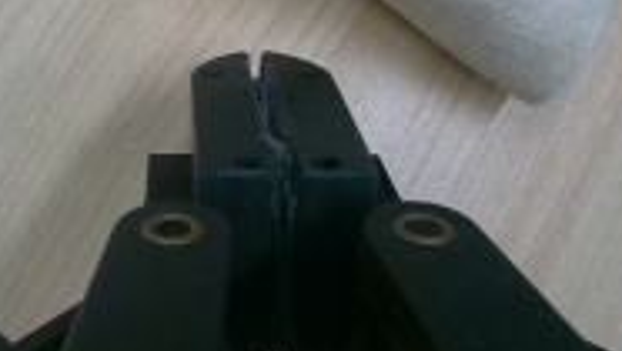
1. what's the real distance point (616,332) to point (8,61)
10.9 cm.
2. What distance is point (305,91) from the camera at?
9.3 cm.
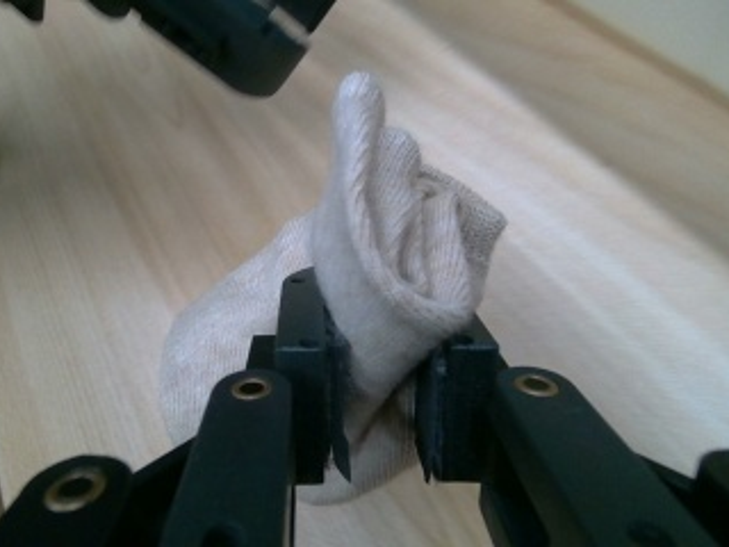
3. what's the real distance the pale sock at (386,308) to point (21,347)
17.9 cm.
4. What distance is the pale sock at (386,308) from the camera at?
7.5 cm.
